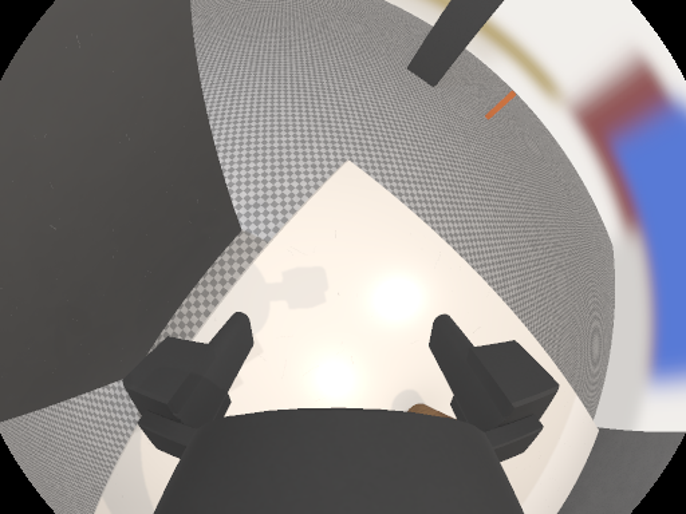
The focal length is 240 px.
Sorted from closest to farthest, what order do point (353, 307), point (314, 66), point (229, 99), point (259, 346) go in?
point (259, 346), point (353, 307), point (229, 99), point (314, 66)

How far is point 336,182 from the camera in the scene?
0.757 ft

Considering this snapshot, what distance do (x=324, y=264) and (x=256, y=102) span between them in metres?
1.39

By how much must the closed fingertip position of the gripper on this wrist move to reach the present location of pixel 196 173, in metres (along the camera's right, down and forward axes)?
(-0.326, -0.218, 0.349)

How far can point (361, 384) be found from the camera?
19.1 centimetres

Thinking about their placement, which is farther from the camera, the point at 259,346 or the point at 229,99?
the point at 229,99

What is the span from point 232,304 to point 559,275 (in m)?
2.56

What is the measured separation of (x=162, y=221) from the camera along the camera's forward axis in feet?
1.43

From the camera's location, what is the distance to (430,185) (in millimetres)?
1314

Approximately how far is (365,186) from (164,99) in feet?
1.09

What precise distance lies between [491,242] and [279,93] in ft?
5.39

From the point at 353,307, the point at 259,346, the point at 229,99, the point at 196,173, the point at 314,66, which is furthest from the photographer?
the point at 314,66

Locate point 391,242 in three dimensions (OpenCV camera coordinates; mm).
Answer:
(48, -14, 231)

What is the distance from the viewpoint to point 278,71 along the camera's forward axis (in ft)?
4.08

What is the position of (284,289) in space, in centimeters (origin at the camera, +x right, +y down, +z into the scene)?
(-4.8, 2.7, 19.3)

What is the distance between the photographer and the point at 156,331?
0.71 meters

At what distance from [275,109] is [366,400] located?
1435mm

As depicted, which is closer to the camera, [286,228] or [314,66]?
[286,228]

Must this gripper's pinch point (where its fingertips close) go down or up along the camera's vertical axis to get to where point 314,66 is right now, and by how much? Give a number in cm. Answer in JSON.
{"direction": "up", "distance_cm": 140.8}

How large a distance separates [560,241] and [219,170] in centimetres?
282.4

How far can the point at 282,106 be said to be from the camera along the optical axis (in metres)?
1.17

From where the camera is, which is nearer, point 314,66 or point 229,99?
point 229,99

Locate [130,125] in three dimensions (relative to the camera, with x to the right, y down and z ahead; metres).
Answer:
(-0.303, -0.188, 0.209)

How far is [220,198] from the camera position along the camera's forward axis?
0.62 metres

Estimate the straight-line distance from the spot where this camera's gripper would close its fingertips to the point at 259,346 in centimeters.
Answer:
11.4

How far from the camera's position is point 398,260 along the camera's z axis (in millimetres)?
229
